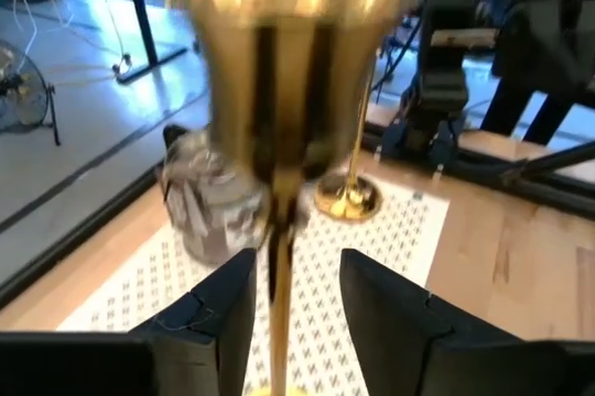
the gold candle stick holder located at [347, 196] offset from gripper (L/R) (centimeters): right by 7
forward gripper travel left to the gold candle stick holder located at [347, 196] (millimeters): 232
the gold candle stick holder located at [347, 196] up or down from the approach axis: down
